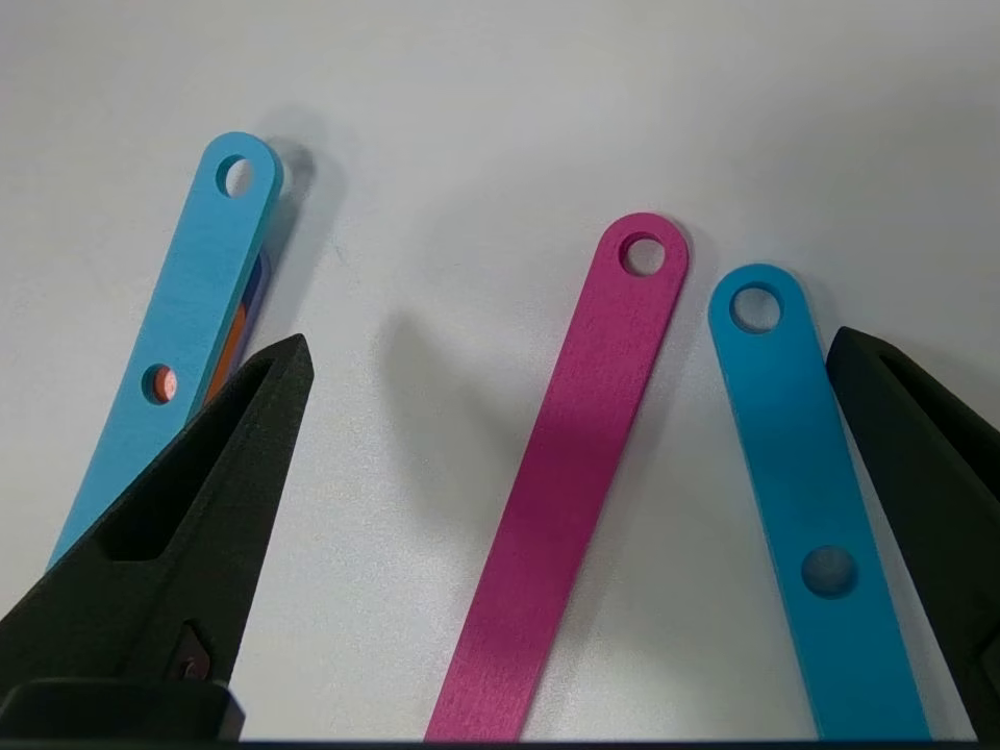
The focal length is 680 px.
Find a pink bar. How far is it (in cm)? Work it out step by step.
Pixel: (566, 480)
Opposite edges: (520, 468), (605, 499)
Apparent span = √((605 − 520)² + (499 − 468)²) = 90 px
True span ≈ 1.8 cm
Depth = focal length × true span / apparent span = 680 × 1.8 / 90 = 13.6 cm
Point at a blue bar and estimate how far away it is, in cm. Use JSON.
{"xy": [805, 491], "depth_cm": 12.6}
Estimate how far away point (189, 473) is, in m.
0.093
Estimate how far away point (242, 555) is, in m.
0.096
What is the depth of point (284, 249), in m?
0.161
